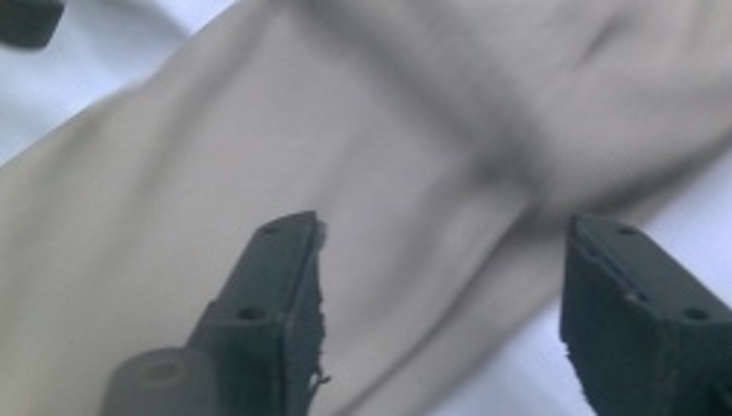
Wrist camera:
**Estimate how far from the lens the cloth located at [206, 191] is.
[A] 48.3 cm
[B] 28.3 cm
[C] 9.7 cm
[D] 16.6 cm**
[D]

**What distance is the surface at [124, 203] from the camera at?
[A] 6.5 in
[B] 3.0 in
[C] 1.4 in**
[A]

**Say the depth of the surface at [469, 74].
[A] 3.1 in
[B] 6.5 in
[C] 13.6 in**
[B]

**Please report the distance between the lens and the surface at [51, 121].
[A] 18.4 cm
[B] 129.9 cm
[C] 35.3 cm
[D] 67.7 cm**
[A]

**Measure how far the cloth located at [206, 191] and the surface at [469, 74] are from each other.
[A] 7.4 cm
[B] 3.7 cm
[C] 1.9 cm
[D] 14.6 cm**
[A]

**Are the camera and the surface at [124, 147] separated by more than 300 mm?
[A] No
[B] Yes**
[A]

